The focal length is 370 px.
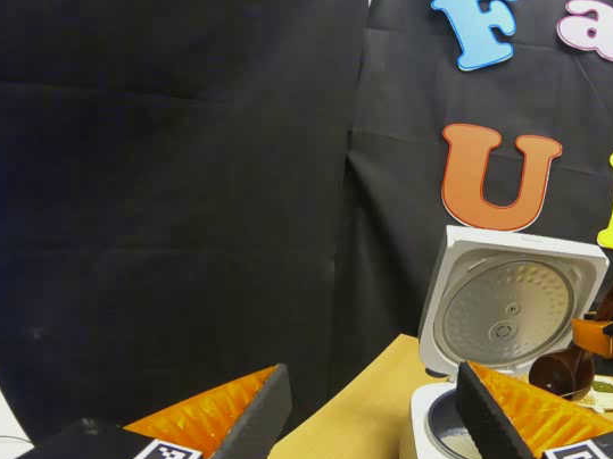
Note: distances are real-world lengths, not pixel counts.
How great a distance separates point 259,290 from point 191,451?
797 millimetres

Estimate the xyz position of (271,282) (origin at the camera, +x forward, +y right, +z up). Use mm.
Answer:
(883, -89, -146)

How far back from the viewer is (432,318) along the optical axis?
0.40 meters

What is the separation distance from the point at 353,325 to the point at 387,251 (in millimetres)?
273

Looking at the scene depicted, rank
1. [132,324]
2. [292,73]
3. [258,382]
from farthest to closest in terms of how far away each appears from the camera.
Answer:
1. [292,73]
2. [132,324]
3. [258,382]

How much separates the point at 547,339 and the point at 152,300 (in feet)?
2.27

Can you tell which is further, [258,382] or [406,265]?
[406,265]

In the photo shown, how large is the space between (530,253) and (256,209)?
598 mm

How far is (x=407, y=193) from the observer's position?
0.93 meters

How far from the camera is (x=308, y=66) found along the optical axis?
0.82m

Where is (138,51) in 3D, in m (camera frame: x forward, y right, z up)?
(0.535, -0.327, 0.349)

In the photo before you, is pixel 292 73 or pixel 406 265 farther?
pixel 406 265

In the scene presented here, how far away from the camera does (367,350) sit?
100.7 centimetres

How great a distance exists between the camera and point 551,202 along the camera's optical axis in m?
0.76

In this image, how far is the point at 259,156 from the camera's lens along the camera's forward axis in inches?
31.10

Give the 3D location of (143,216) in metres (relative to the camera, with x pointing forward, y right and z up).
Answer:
(0.639, -0.310, 0.024)

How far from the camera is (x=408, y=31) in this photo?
34.95 inches

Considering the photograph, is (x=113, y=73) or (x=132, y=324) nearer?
(x=113, y=73)

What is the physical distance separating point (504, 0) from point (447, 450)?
117.7 cm

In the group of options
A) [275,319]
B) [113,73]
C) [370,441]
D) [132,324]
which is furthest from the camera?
[275,319]

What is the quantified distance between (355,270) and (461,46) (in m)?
0.79

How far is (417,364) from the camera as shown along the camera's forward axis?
68.2 centimetres

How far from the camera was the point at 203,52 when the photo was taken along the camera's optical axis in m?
0.63
